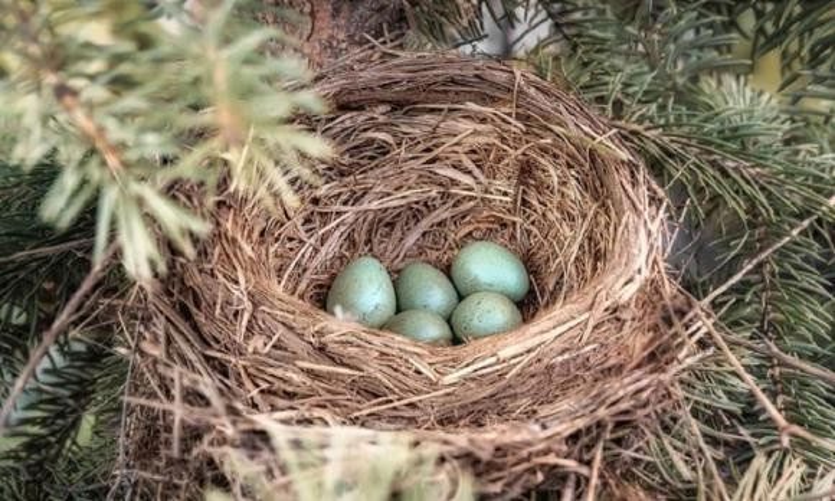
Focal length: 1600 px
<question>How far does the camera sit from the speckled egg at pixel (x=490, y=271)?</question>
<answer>It's about 54.6 cm away.</answer>
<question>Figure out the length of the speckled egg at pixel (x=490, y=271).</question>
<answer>Estimated 2.7 cm.</answer>
